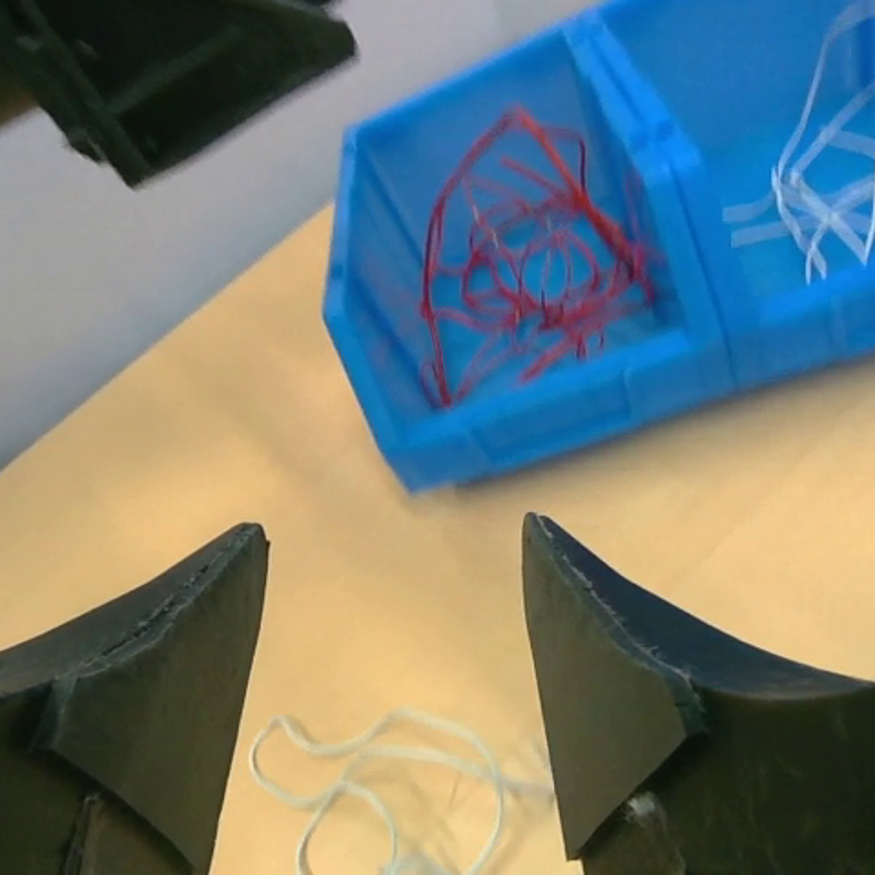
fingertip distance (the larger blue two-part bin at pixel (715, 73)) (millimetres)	402
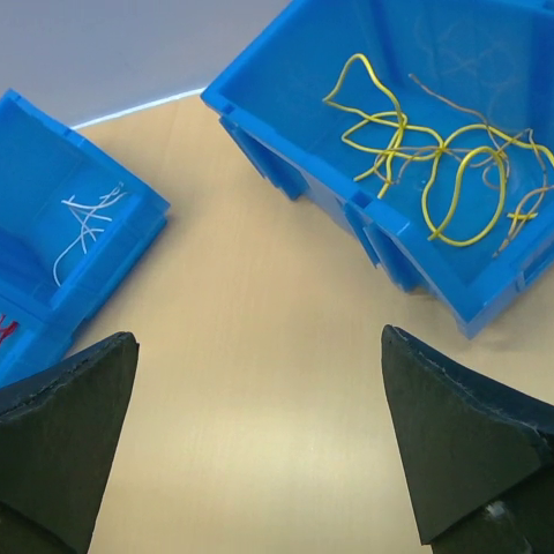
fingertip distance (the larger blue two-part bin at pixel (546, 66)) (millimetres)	245
